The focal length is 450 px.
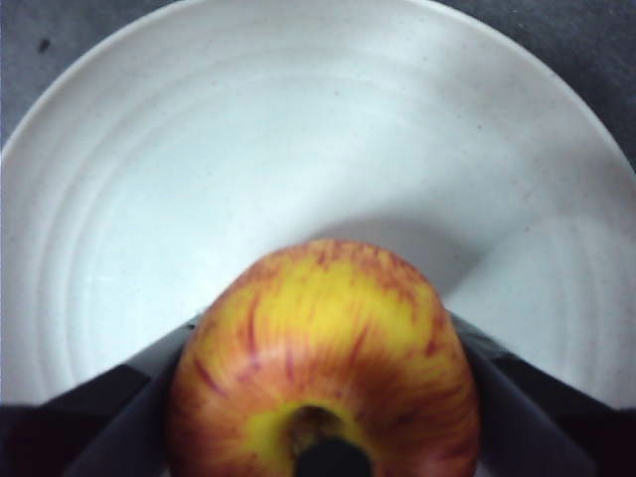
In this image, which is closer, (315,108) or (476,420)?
(476,420)

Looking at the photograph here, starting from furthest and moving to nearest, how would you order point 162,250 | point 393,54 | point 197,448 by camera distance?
point 162,250 > point 393,54 > point 197,448

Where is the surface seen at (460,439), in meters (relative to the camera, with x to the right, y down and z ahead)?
(0.025, 0.038, 0.084)

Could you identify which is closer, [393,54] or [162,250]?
[393,54]

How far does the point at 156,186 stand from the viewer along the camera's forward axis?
14.1 centimetres

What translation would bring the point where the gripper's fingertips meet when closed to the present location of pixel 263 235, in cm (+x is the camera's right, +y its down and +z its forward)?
(-2.0, -2.7, 0.9)

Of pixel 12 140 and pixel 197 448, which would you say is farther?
pixel 12 140

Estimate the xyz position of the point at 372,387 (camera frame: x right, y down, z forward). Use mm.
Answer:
(8, 27, 80)

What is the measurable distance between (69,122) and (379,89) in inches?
3.51

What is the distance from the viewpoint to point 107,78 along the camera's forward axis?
4.95 inches

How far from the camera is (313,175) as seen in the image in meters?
0.14

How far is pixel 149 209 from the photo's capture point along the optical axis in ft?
0.47

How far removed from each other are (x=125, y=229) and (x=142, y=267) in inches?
0.53

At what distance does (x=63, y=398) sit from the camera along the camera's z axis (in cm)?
8.2

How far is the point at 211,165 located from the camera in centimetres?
14.1

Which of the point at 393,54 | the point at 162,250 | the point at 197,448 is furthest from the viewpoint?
the point at 162,250

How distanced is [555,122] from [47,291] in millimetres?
158

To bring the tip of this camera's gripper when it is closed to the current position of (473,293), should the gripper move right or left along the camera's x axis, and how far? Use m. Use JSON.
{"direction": "right", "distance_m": 0.047}

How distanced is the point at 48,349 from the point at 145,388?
0.245ft

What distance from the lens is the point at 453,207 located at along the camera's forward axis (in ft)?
0.45

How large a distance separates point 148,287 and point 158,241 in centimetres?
1.5

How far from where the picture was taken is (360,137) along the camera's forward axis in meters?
0.14

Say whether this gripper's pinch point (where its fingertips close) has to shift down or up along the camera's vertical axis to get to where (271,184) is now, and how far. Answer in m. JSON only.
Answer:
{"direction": "up", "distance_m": 0.043}

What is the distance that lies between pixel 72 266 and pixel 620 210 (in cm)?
16.0

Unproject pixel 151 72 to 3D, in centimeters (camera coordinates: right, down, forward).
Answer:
(-5.0, -4.7, 12.8)

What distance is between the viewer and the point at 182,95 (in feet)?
0.44

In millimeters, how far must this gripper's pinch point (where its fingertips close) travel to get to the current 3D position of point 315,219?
33
